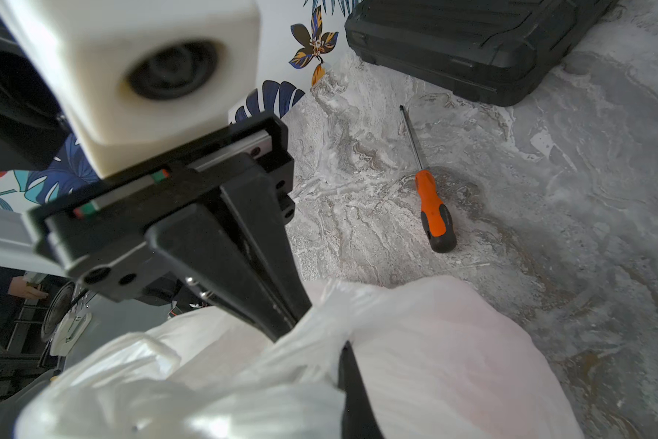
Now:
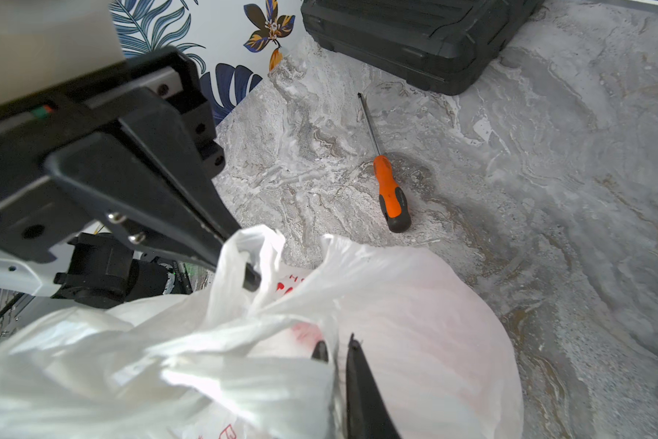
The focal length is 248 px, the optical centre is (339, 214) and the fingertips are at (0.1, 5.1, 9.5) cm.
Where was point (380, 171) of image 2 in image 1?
[423, 187]
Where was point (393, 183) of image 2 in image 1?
[436, 199]
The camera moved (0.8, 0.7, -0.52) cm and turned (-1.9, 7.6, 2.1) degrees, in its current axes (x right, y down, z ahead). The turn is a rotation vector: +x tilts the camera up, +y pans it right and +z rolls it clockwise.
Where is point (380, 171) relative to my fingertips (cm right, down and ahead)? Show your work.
Match in image 1: (423, 187)
Lens distortion: small
With the camera's turn undone = (423, 187) rotated by (1.9, -7.6, -2.1) degrees = (387, 177)
Shift in x = 387 - 380 = 7 px, too small to triangulate
Depth by eye ~ 33.6 cm
Right of the camera ~ 5.6 cm
Down from the camera ~ -5.4 cm
Offset = (right, down, depth) - fingertips = (5.6, -5.4, 33.6) - (0.1, 5.1, 9.5) = (5.5, -10.5, 24.1) cm
Would closing now pinch that exact spot? no
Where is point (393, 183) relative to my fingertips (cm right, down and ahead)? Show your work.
Match in image 1: (436, 199)
Lens distortion: small
With the camera's turn undone = (436, 199) rotated by (1.9, -7.6, -2.1) degrees = (399, 189)
Shift in x = 399 - 393 = 6 px, too small to triangulate
Depth by eye ~ 32.1 cm
Right of the camera ~ 7.0 cm
Down from the camera ~ -3.8 cm
Offset = (right, down, depth) - fingertips = (7.0, -3.8, 32.1) - (0.1, 5.1, 9.5) = (6.9, -8.9, 22.6) cm
Would closing now pinch that exact spot? no
